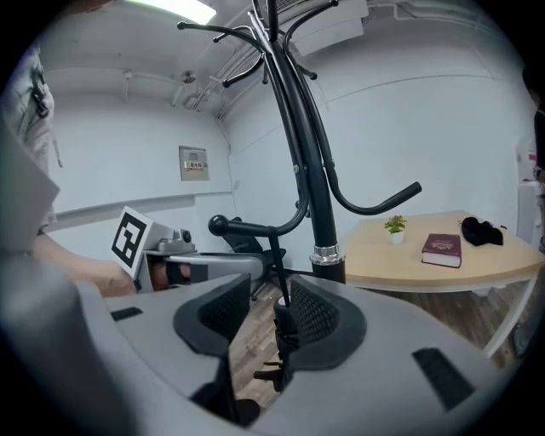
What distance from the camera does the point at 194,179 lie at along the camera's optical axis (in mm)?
1697

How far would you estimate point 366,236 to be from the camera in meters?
0.72

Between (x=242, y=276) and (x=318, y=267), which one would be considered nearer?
(x=242, y=276)

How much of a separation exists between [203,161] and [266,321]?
90.08 inches

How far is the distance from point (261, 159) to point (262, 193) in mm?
503

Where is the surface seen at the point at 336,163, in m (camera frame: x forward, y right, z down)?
(1.221, 0.672, -0.531)

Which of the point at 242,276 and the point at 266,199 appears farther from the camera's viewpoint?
the point at 266,199

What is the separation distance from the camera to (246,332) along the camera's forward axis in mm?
914

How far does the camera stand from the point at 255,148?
5.977 feet

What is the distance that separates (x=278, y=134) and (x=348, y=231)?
1487mm

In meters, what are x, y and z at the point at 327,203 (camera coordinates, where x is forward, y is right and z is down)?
(0.159, 0.071, -0.014)

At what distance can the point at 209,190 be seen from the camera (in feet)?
6.15

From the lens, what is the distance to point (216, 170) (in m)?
2.00

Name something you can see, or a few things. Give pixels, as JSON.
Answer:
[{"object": "small folded black umbrella", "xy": [283, 345]}]

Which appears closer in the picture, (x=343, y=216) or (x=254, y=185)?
(x=343, y=216)

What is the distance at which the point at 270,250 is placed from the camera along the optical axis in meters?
1.74

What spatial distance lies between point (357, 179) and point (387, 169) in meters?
0.31

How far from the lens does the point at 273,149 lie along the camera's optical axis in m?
1.65
